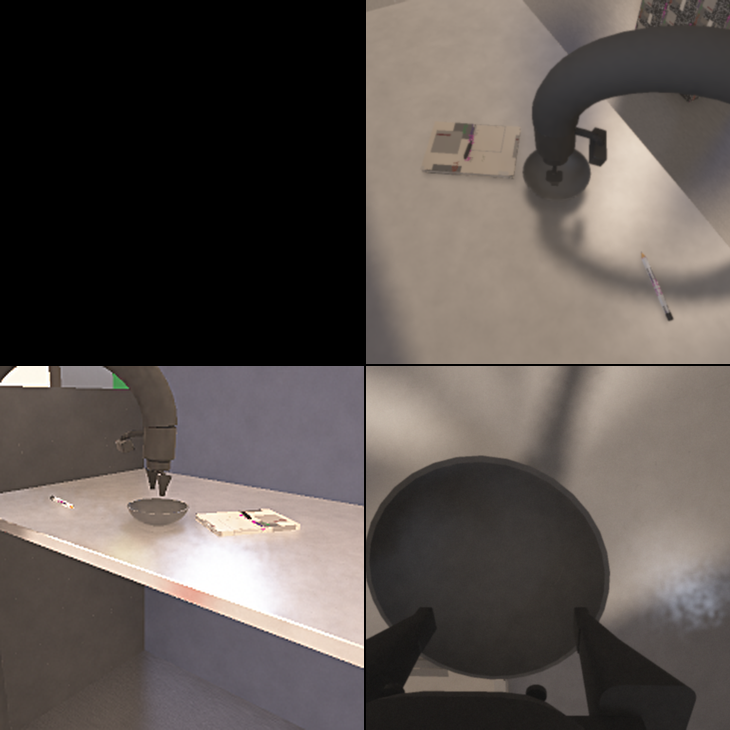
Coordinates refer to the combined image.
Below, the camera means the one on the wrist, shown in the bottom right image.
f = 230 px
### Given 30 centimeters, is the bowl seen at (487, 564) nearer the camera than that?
Yep.

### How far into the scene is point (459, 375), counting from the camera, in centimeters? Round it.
13 centimeters or so.

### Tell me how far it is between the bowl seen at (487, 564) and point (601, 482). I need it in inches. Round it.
It's about 4 inches.

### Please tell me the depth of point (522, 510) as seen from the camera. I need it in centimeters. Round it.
It's roughly 15 centimeters from the lens.

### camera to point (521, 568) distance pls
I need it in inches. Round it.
It's about 7 inches away.

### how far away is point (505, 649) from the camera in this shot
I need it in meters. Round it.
0.17 meters from the camera.

